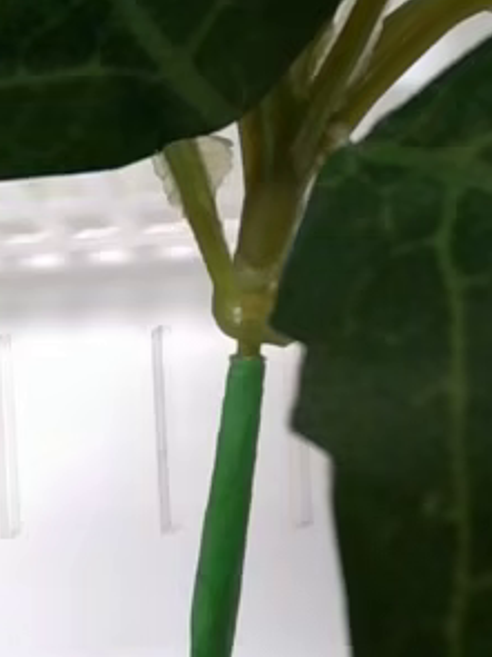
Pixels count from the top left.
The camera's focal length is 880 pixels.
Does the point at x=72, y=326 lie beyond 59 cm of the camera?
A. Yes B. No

B.

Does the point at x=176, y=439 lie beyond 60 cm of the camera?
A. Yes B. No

B.

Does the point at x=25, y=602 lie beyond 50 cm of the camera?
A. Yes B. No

B.

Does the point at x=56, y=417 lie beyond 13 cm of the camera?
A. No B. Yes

B.

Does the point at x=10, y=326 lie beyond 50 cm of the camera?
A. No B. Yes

A.

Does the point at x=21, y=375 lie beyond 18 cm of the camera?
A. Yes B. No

A.

